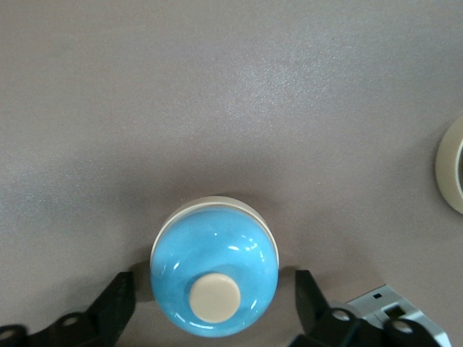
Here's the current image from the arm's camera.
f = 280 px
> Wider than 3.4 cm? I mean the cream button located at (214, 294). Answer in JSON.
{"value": false}
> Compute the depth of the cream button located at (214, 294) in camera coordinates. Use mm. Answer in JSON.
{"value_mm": 109}
